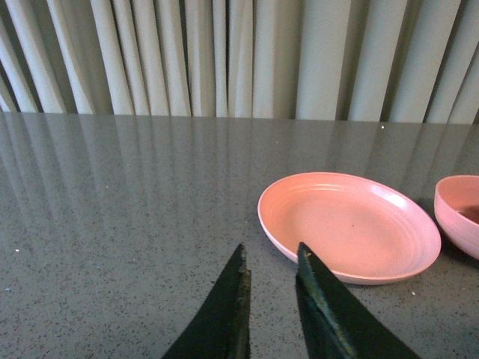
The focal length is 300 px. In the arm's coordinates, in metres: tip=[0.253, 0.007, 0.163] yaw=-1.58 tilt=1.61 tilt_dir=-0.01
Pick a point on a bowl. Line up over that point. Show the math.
Bowl: at (456, 196)
Where the gripper would land: below the picture
Offset right in the picture: about 0.266 m
Offset up in the picture: about 0.238 m
Picture right, in the arm's axes = (cos(yaw), sin(yaw)) = (cos(-1.58), sin(-1.58)) = (-0.009, -1.000)
Picture up, in the arm's axes = (-sin(yaw), cos(yaw)) = (1.000, -0.009)
Move = offset right * picture right + offset up * picture up = 0.266 * (-0.009, -1.000) + 0.238 * (1.000, -0.009) = (0.236, -0.268) m
Goal = tip + move = (0.253, 0.007) + (0.236, -0.268) = (0.489, -0.261) m
Distance to move = sqrt(0.236^2 + (-0.268)^2) = 0.357 m
Lined up already (within 0.02 m)? 0.357 >= 0.02, so no
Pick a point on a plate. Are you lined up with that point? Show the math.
Plate: at (368, 232)
Where the gripper would land: below the picture
Offset right in the picture: about 0.147 m
Offset up in the picture: about 0.202 m
Picture right, in the arm's axes = (cos(yaw), sin(yaw)) = (cos(-1.58), sin(-1.58)) = (-0.009, -1.000)
Picture up, in the arm's axes = (-sin(yaw), cos(yaw)) = (1.000, -0.009)
Move = offset right * picture right + offset up * picture up = 0.147 * (-0.009, -1.000) + 0.202 * (1.000, -0.009) = (0.201, -0.149) m
Goal = tip + move = (0.253, 0.007) + (0.201, -0.149) = (0.454, -0.142) m
Distance to move = sqrt(0.201^2 + (-0.149)^2) = 0.250 m
Lined up (within 0.02 m)? 0.250 >= 0.02, so no
